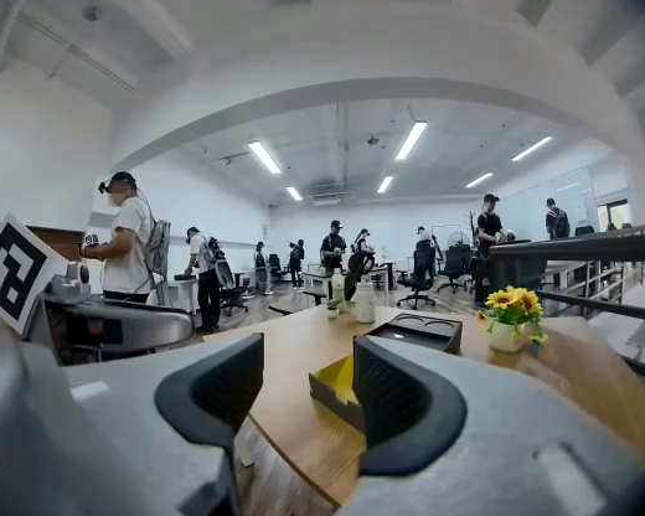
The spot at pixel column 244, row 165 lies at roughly 392.2 cm from the camera.
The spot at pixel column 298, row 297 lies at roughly 426.3 cm from the camera.
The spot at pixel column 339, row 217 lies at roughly 586.1 cm from the camera.
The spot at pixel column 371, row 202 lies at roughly 574.7 cm from the camera.
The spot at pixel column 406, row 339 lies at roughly 46.1 cm from the camera.
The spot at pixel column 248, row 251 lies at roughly 511.1 cm from the camera.
